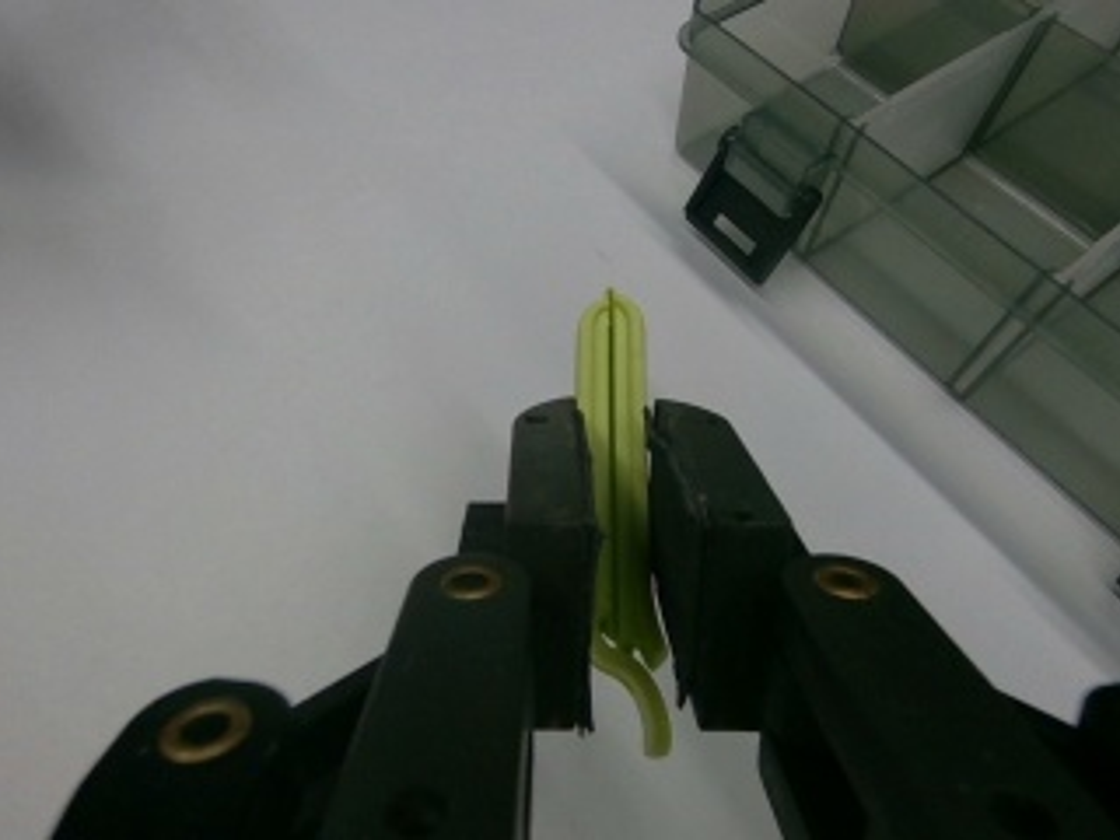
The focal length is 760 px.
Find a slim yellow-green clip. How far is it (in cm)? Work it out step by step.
Position in the image: (628, 656)
Edges: (610, 292), (632, 693)
Size in pixels = √((632 − 610)² + (693 − 292)²) = 402 px
Physical size ≈ 4.9 cm
Depth = focal length × physical size ÷ size in pixels = 760 × 4.9 ÷ 402 = 9.3 cm
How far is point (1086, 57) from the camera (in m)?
0.17
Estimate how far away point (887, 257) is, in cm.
16.0
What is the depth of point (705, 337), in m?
0.18
